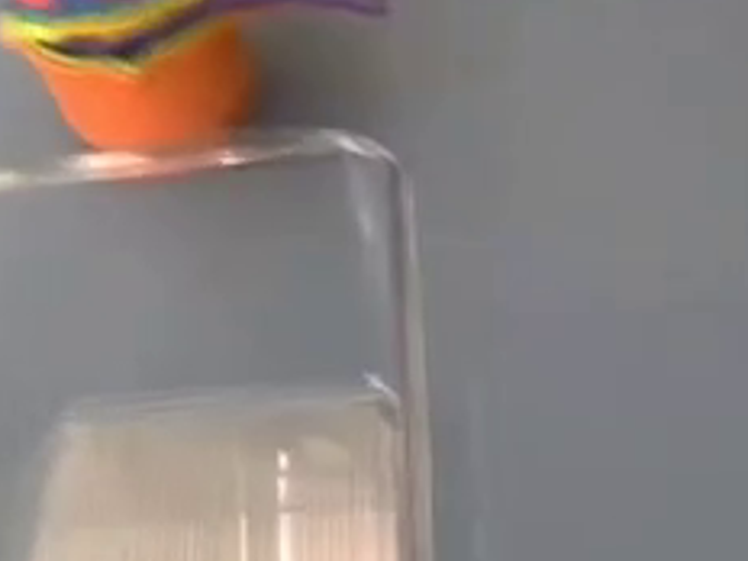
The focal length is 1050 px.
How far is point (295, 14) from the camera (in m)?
0.47
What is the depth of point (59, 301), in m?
0.39
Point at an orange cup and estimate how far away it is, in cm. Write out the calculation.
Location: (162, 104)
Edge pixels: (57, 102), (252, 76)
Size in pixels = √((252 − 57)² + (102 − 76)²) = 197 px
Real size ≈ 7.5 cm
Depth = focal length × real size ÷ size in pixels = 1050 × 7.5 ÷ 197 = 40.0 cm
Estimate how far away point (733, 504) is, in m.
0.32
